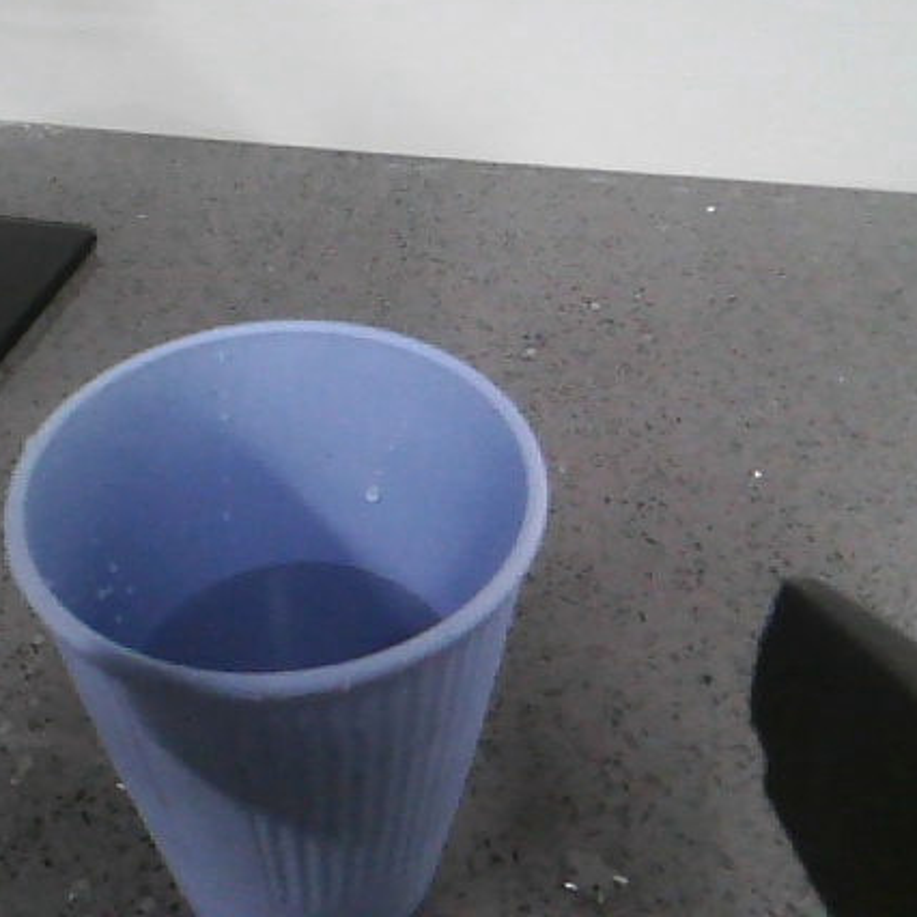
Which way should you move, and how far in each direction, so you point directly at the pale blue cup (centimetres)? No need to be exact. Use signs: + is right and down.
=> [-1, +2]
